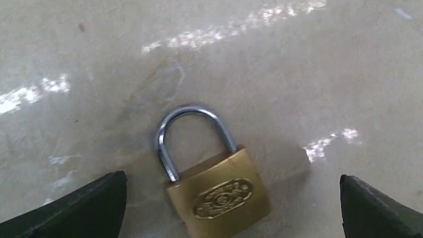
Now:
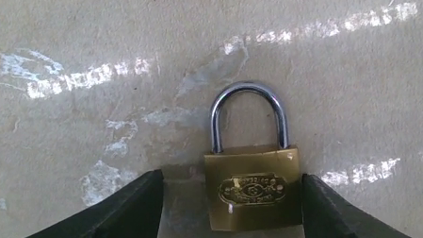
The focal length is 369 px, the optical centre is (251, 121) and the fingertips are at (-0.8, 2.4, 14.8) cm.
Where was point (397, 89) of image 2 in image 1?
[322, 87]
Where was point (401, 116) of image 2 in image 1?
[329, 111]
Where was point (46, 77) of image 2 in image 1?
out of view
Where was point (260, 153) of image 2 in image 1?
[216, 165]
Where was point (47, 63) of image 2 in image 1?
out of view
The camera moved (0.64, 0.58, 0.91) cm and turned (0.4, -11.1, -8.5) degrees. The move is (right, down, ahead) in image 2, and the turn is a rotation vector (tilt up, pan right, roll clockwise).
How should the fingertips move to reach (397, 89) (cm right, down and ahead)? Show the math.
Same point in image 1: (322, 87)
Lens distortion: small
Corrected for the turn = (322, 87) rotated by (-0.4, 11.1, 8.5) degrees = (404, 105)
Parallax in y = 105 - 89 = 16 px
Pixels from centre = 105 - 121 = -16 px
Depth = (focal length * move down - pixels from centre * move ahead) / parallax = (369 * 0.58 - (-16) * 0.91) / 16 = (214.02 - (-14.56)) / 16 = 228.58 / 16 = 14.3 cm
Right of the camera = (x - centre x) * depth / focal length = (397 - 251) * 14.3 / 369 = 5.7 cm
Down from the camera = (y - centre y) * depth / focal length = (89 - 121) * 14.3 / 369 = -1.2 cm
Offset = (right, down, depth) - fingertips = (5.7, -1.2, 14.3) - (-0.8, 2.4, 14.8) = (6.5, -3.6, -0.5) cm
Would closing now pinch that exact spot? no
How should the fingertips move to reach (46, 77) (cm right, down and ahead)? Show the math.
Same point in image 1: out of view, so can't triangulate
Estimated depth: about 14.6 cm
Right of the camera = (x - centre x) * depth / focal length = (46 - 251) * 14.6 / 369 = -8.1 cm
Down from the camera = (y - centre y) * depth / focal length = (77 - 121) * 14.6 / 369 = -1.7 cm
Offset = (right, down, depth) - fingertips = (-8.1, -1.7, 14.6) - (-0.8, 2.4, 14.8) = (-7.3, -4.1, -0.2) cm
Would closing now pinch that exact spot? no
